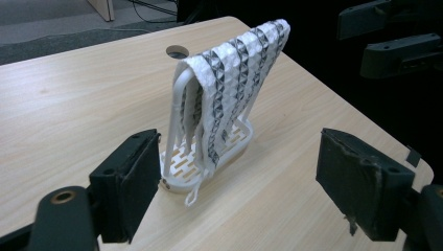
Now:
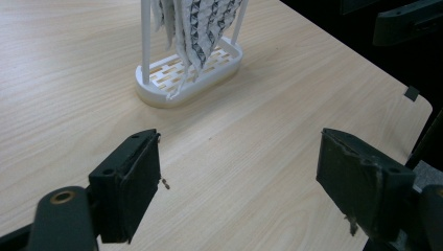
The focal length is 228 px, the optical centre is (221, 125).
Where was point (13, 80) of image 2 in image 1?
[49, 170]
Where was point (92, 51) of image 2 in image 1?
[116, 132]
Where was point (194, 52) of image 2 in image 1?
[211, 160]
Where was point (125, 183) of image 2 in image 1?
on the gripper
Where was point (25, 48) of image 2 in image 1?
[59, 134]
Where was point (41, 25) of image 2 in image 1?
[71, 106]
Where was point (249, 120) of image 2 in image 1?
[257, 202]
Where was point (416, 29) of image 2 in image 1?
moved
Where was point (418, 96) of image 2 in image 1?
[420, 161]
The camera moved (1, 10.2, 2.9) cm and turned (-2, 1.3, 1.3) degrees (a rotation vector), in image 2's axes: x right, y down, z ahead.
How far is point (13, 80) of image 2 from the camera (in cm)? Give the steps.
Same point in image 1: (49, 170)
Lens distortion: small
Without the rotation = (49, 170) rotated by (2, -1.3, -1.3) degrees = (43, 166)
Shift in y = 166 − 80 = 86 px
Pixels from centre = 166 − 125 = 41 px
Depth = (focal length × move down − pixels from centre × move ahead) ÷ shift = (228 × 10.2 − 41 × 2.9) ÷ 86 = (2325.6 − 118.9) ÷ 86 = 2206.7 ÷ 86 = 25.7 cm
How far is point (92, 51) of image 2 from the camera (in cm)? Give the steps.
Same point in image 1: (116, 132)
Lens distortion: small
Without the rotation = (116, 132) rotated by (2, -1.3, -1.3) degrees = (110, 127)
Shift in y = 127 − 51 = 76 px
Pixels from centre = 127 − 125 = 2 px
Depth = (focal length × move down − pixels from centre × move ahead) ÷ shift = (228 × 10.2 − 2 × 2.9) ÷ 76 = (2325.6 − 5.8) ÷ 76 = 2319.8 ÷ 76 = 30.5 cm
